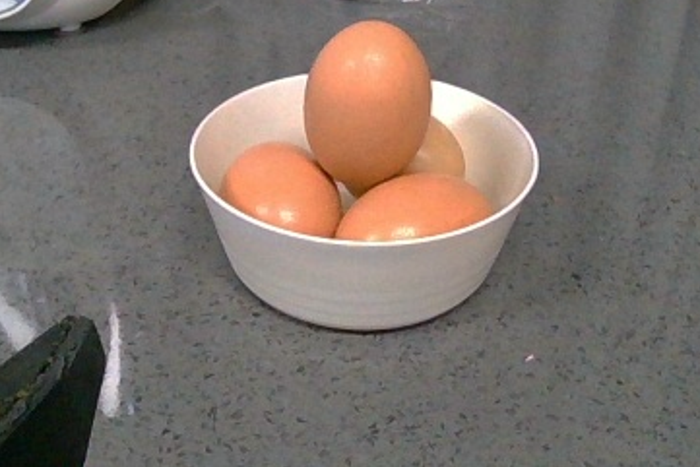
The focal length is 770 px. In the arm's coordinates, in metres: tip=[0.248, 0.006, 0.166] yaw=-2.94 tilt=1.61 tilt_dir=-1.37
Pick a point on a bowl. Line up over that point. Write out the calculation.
Bowl: at (365, 264)
Spot straight below the gripper: below the picture
Offset right in the picture ≈ -0.002 m
Offset up in the picture ≈ 0.109 m
Picture right, in the arm's axes = (cos(yaw), sin(yaw)) = (cos(-2.94), sin(-2.94)) = (-0.980, -0.200)
Picture up, in the arm's axes = (-sin(yaw), cos(yaw)) = (0.200, -0.980)
Move = offset right · picture right + offset up · picture up = -0.002 · (-0.980, -0.200) + 0.109 · (0.200, -0.980) = (0.024, -0.106) m
New position = tip + move = (0.248, 0.006) + (0.024, -0.106) = (0.272, -0.100) m
Distance to move = √(0.024² + (-0.106)²) = 0.109 m
Lined up to begin with (within 0.02 m)? 0.109 ≥ 0.02, so no
